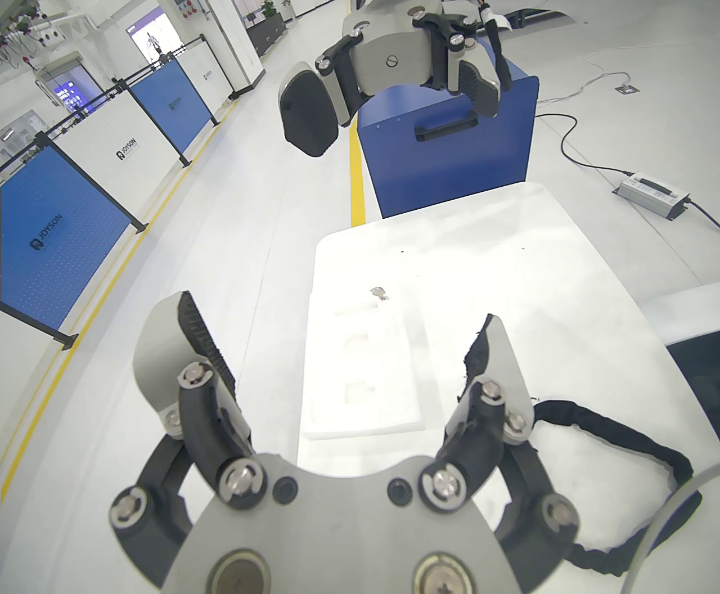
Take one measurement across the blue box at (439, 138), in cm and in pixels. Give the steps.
Actual size ≈ 40.2 cm
Endpoints: (366, 158), (534, 113)
Size in pixels = √((534 - 366)² + (158 - 113)²) = 174 px
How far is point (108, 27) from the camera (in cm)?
360.1
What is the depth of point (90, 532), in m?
1.124
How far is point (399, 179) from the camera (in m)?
0.737
